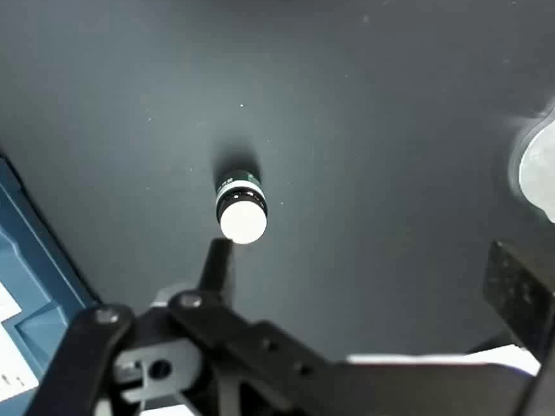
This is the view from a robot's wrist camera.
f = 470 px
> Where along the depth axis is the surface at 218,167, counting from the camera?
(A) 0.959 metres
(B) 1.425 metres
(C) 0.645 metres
(C)
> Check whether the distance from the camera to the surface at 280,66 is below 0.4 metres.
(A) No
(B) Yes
(A)
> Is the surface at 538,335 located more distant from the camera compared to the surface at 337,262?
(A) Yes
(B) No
(B)
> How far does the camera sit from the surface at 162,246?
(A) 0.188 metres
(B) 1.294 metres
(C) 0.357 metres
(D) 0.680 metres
(D)
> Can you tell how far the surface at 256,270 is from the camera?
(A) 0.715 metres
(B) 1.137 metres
(A)
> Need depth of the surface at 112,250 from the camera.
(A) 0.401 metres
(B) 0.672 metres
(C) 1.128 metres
(B)
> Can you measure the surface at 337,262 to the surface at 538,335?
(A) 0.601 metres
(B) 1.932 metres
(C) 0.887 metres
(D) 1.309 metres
(A)
